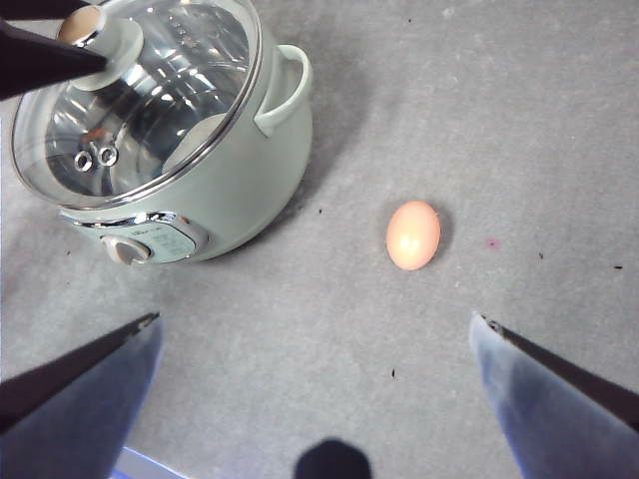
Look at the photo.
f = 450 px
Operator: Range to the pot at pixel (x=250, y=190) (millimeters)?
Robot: It's 372mm away.
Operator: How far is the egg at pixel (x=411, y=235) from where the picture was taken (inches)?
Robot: It's roughly 14.1in from the lens.
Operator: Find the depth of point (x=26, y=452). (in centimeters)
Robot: I'd estimate 7.4cm.
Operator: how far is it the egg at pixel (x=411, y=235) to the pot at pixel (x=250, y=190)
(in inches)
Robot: Roughly 5.4in in a straight line.
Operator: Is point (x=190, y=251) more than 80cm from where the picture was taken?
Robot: No
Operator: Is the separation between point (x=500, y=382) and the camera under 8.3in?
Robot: Yes
